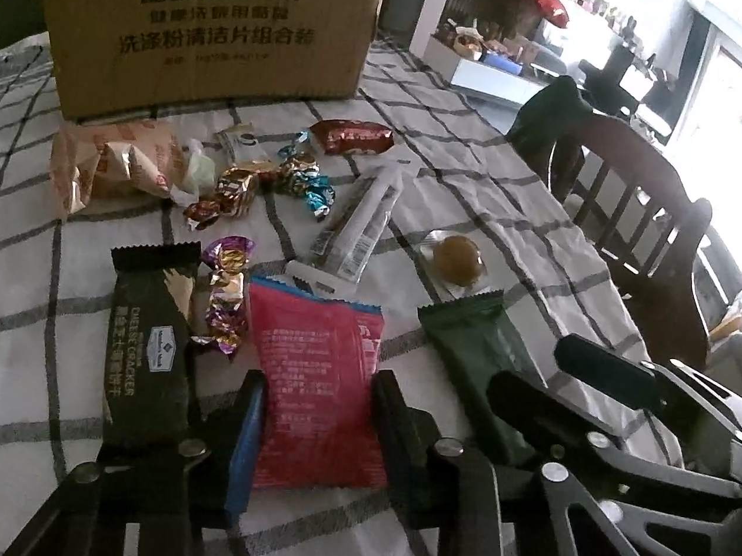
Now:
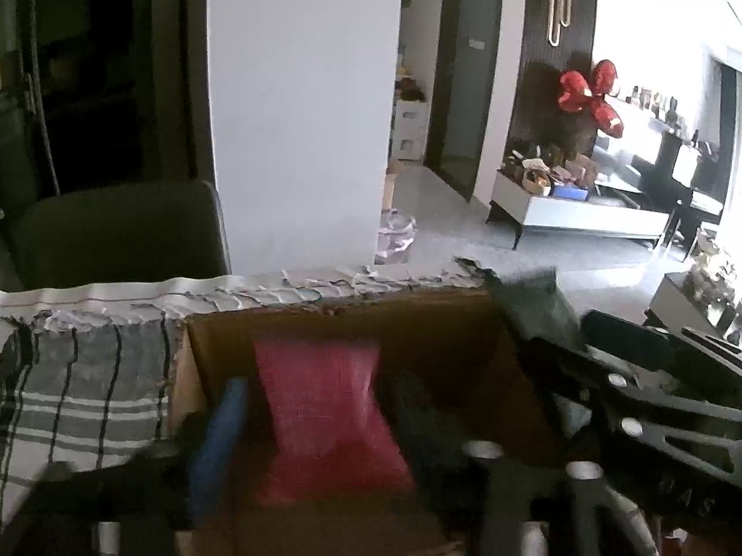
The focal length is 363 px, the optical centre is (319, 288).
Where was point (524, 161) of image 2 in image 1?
[458, 28]
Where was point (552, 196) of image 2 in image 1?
[482, 61]
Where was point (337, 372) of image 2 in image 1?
moved
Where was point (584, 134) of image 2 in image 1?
[526, 18]
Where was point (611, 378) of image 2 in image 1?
on the gripper
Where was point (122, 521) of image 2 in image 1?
on the gripper
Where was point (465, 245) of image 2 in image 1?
hidden
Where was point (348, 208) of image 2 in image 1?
hidden
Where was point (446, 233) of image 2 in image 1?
hidden
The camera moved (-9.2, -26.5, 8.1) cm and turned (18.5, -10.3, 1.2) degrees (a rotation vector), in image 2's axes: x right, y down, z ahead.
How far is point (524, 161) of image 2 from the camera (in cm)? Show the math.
Same point in image 1: (458, 28)
Lens distortion: too large to triangulate
Depth ≈ 182.9 cm
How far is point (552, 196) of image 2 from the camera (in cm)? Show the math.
Same point in image 1: (482, 61)
Lens distortion: too large to triangulate
Depth ≈ 178.1 cm
